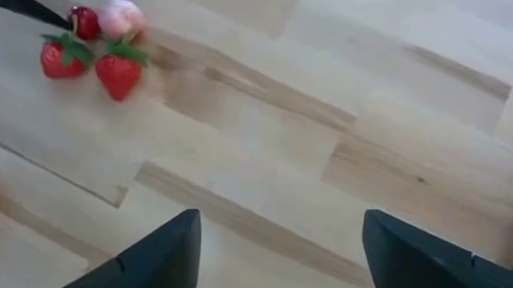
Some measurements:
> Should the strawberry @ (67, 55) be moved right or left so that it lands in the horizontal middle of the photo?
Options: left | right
right
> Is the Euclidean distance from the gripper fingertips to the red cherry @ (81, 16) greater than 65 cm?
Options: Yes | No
No
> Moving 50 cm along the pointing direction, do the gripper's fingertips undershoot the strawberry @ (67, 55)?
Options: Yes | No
No
